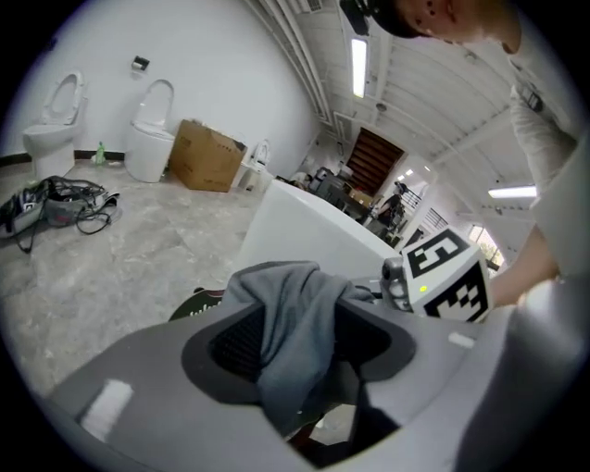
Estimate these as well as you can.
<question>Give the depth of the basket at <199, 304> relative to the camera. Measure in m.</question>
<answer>Approx. 0.27 m</answer>
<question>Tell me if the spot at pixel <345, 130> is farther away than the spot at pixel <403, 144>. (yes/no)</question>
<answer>Yes</answer>
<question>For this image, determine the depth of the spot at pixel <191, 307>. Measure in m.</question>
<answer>Approx. 0.25 m</answer>
